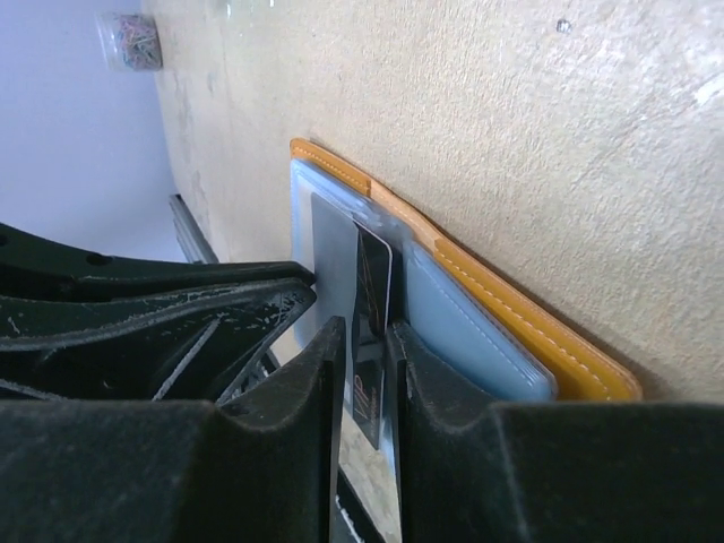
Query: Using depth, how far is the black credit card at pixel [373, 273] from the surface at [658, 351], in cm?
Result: 8 cm.
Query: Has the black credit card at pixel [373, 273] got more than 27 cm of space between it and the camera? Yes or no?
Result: No.
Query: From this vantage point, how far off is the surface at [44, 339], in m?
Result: 0.14 m.
